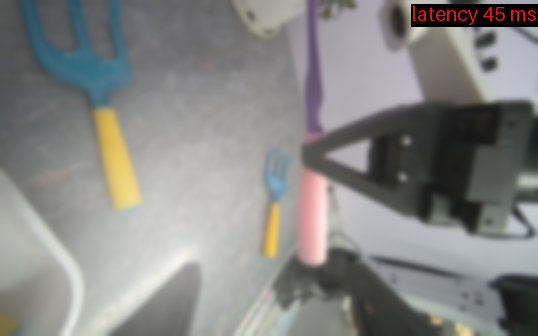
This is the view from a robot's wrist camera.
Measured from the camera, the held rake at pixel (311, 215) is 14 centimetres away.
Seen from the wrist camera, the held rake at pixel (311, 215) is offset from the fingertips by 3 centimetres to the right.
